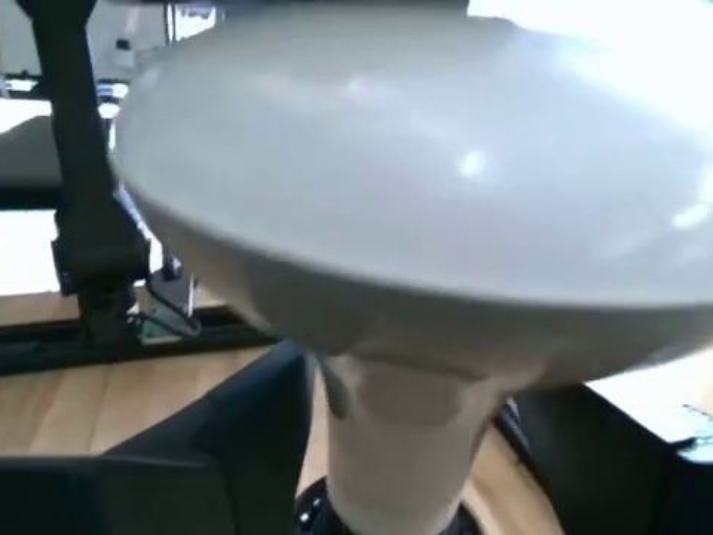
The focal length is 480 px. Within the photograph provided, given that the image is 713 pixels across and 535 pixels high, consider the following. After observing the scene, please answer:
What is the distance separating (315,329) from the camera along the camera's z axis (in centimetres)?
6.4

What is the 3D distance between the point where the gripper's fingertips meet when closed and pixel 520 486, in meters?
0.351

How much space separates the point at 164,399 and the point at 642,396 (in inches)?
18.63

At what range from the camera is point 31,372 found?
49.3 cm

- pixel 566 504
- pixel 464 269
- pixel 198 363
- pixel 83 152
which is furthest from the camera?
pixel 198 363

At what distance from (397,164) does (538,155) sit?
0.020 m

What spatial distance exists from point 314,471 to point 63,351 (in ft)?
0.970

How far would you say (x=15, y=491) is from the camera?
35 millimetres

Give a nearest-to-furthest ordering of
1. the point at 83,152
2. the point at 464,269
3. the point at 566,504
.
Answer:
the point at 464,269 → the point at 566,504 → the point at 83,152

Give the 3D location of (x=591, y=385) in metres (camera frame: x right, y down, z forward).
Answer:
(0.037, 0.018, 0.074)

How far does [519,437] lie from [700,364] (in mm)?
341

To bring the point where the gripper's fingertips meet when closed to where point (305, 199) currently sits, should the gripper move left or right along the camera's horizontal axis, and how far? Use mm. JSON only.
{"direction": "left", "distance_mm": 20}

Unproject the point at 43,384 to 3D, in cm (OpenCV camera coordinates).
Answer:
(-30.7, 11.5, 47.8)

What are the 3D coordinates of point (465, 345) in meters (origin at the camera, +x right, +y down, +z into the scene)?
(0.014, 0.010, 0.060)

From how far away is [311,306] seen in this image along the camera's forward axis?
0.200 ft

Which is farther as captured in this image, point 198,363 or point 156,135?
point 198,363

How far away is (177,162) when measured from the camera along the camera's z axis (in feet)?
0.215

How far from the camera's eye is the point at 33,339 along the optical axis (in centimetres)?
51.7

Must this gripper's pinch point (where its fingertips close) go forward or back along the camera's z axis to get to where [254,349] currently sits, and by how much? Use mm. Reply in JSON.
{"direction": "forward", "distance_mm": 444}

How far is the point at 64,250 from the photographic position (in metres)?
0.458

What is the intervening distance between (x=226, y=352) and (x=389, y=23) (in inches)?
19.81

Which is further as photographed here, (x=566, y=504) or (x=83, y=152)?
(x=83, y=152)

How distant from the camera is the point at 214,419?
0.216ft

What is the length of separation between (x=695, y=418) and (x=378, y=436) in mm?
49

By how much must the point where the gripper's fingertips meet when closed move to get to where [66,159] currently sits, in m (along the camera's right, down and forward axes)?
(-0.275, -0.116, 0.329)

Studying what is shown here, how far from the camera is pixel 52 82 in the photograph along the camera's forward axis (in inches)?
16.23

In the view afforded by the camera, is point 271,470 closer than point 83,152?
Yes
